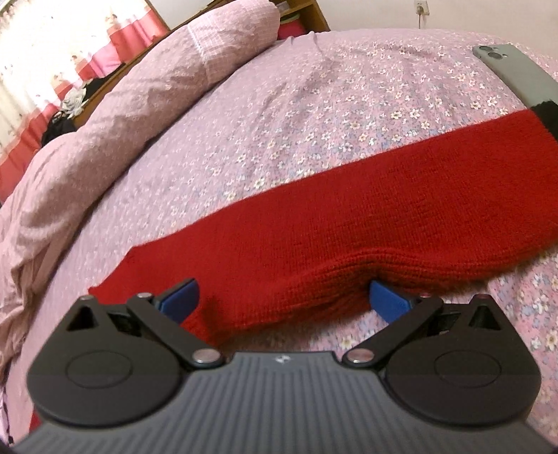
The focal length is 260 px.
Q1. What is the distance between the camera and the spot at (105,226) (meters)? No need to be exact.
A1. Approximately 0.43 m

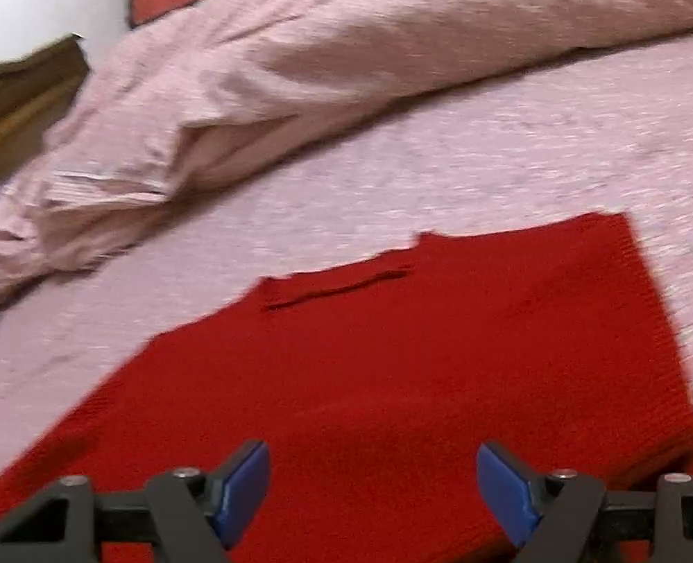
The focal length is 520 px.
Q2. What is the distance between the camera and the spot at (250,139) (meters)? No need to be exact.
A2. Approximately 0.64 m

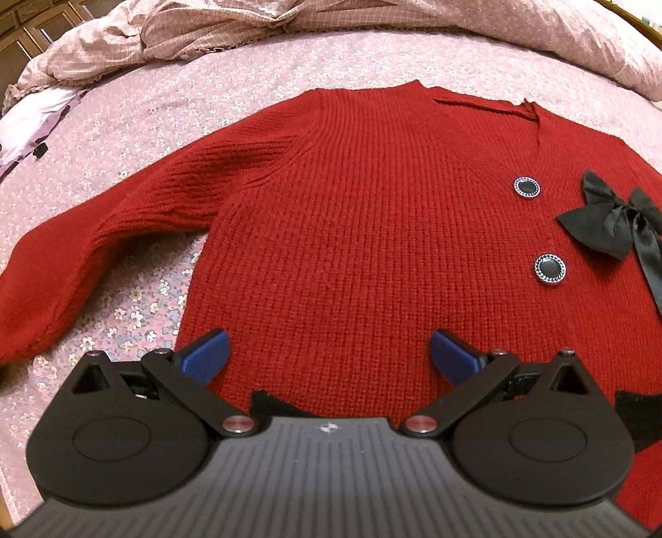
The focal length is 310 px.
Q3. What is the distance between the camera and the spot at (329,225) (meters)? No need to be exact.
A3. Approximately 0.18 m

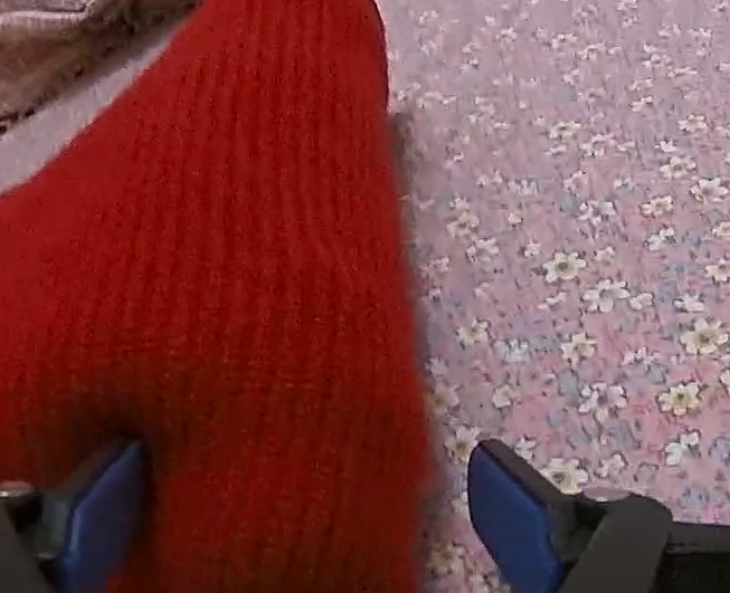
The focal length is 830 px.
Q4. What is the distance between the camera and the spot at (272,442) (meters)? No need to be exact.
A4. Approximately 0.13 m

